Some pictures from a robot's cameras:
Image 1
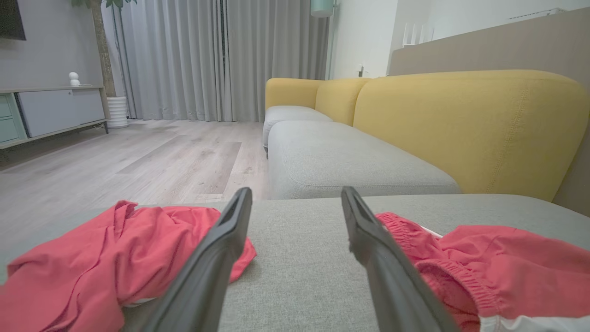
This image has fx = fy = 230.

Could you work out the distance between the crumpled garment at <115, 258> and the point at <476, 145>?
88.2 centimeters.

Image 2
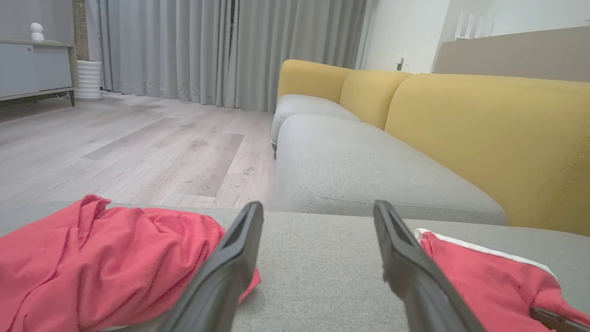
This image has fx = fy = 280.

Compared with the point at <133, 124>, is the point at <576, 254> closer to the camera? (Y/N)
Y.

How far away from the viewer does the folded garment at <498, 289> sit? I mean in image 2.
22.1 centimeters.

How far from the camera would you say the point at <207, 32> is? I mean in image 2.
328.6 centimeters.

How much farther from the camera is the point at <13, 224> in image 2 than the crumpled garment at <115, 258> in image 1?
14.4 centimeters.

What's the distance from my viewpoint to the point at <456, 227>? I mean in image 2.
43.3 centimeters.

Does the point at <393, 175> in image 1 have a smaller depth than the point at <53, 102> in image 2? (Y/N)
Y.

